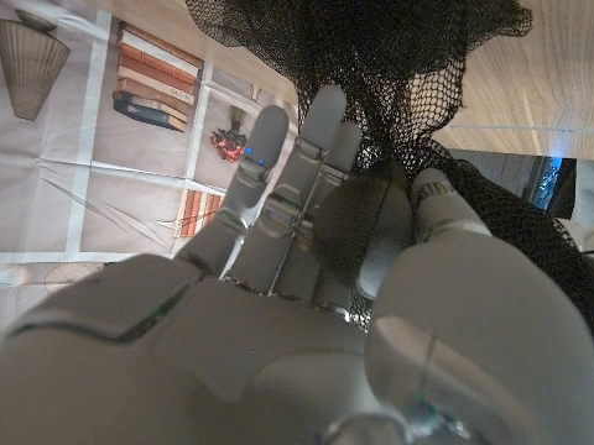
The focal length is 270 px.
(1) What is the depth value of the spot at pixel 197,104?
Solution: 59.9 cm
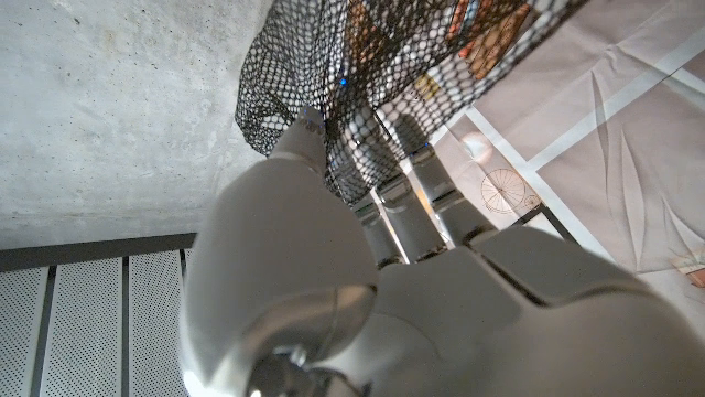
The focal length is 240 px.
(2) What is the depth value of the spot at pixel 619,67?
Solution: 29.7 cm
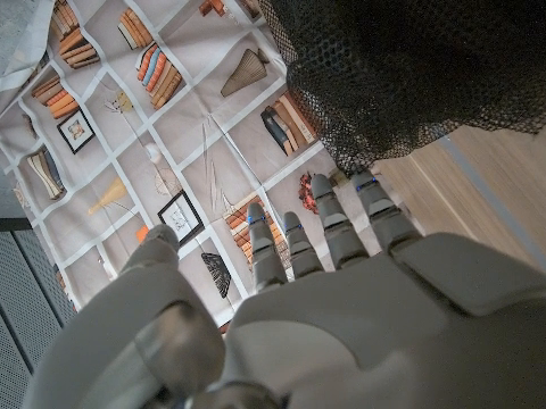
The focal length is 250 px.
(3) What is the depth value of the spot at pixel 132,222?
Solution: 67.5 cm
